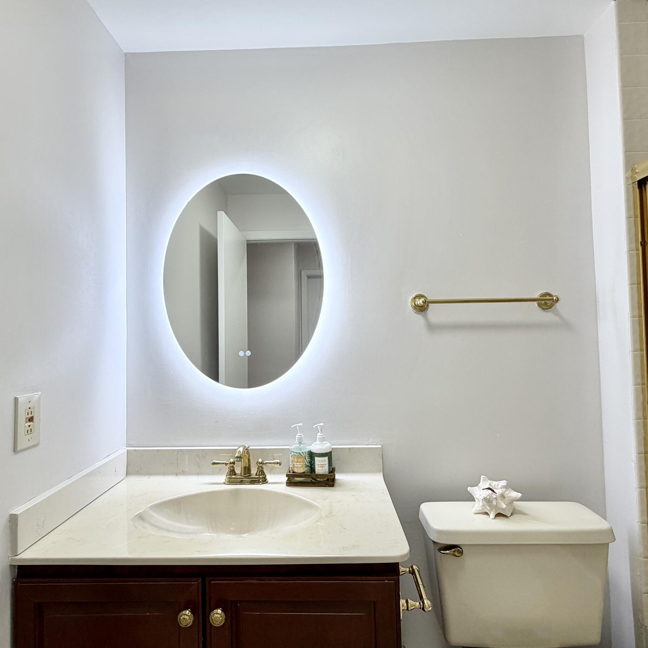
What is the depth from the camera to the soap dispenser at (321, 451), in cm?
148.3
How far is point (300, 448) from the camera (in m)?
1.449
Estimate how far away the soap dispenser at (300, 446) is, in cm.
148.5
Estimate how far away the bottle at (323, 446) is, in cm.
148.3
